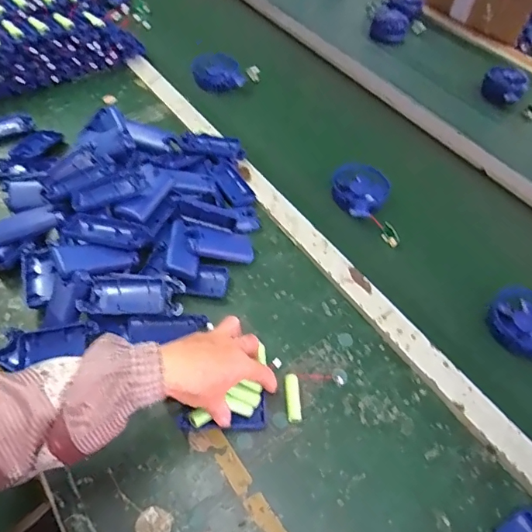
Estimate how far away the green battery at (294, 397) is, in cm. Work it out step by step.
Endpoints: (290, 373), (295, 422)
Actual size: about 5.5 cm
Size in pixels = sqrt((295 - 290)^2 + (422 - 373)^2) = 49 px
Focal length: about 460 px
Depth = focal length * actual size / size in pixels = 460 * 5.5 / 49 = 51.6 cm
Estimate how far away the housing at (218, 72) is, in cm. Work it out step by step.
Endpoints: (191, 72), (243, 72)
Actual size: about 10.1 cm
Size in pixels = 243 - 191 = 52 px
Depth = focal length * actual size / size in pixels = 460 * 10.1 / 52 = 89.3 cm
